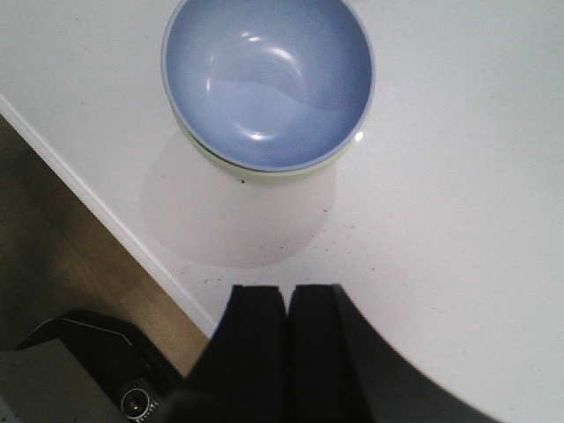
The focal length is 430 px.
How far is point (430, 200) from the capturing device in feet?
1.077

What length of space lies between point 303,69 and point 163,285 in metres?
0.188

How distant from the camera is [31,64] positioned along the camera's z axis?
0.352 metres

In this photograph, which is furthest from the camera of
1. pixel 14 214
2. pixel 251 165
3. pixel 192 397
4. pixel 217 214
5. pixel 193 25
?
pixel 14 214

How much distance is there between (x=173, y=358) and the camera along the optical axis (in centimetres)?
93.2

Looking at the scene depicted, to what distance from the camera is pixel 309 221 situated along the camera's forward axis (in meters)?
0.317

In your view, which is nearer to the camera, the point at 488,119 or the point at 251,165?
the point at 251,165

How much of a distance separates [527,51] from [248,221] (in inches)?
11.59

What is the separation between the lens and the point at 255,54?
1.077 feet

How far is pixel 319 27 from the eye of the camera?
310 millimetres

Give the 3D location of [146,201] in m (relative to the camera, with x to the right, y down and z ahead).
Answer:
(-0.096, 0.000, 0.315)

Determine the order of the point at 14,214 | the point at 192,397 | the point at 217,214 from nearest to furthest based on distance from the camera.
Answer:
1. the point at 192,397
2. the point at 217,214
3. the point at 14,214

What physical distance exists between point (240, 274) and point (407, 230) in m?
0.126

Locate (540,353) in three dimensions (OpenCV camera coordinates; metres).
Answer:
(0.174, 0.102, 0.292)

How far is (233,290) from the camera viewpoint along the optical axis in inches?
4.23

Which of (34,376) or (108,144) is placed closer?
(108,144)

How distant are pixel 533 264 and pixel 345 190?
144mm

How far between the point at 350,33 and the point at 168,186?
16.7cm

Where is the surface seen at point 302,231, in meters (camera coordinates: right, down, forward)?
(0.017, 0.022, 0.314)

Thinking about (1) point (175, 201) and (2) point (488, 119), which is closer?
(1) point (175, 201)

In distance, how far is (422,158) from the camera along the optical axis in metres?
0.342

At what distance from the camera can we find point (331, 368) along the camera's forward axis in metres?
0.083
